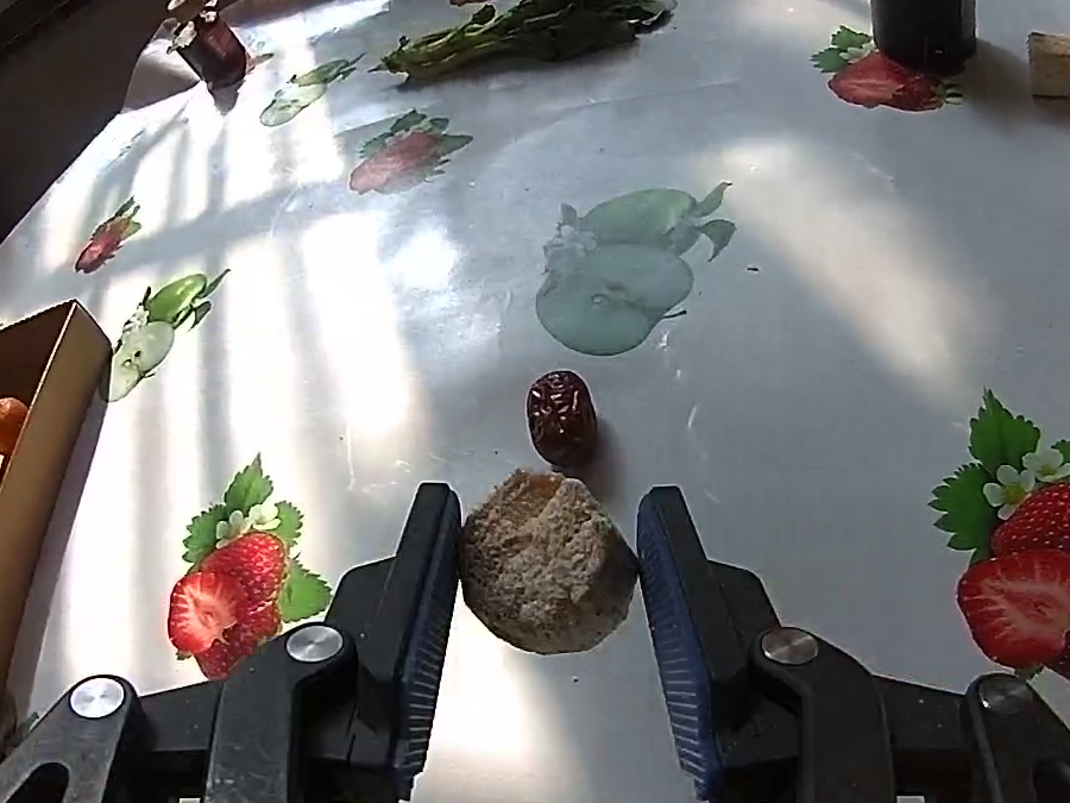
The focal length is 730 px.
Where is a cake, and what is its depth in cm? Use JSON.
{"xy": [548, 575], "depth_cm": 10.2}
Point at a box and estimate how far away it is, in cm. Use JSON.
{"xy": [61, 435], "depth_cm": 31.3}
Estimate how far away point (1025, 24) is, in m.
0.316
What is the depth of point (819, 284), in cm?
24.5
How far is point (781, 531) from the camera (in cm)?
19.0
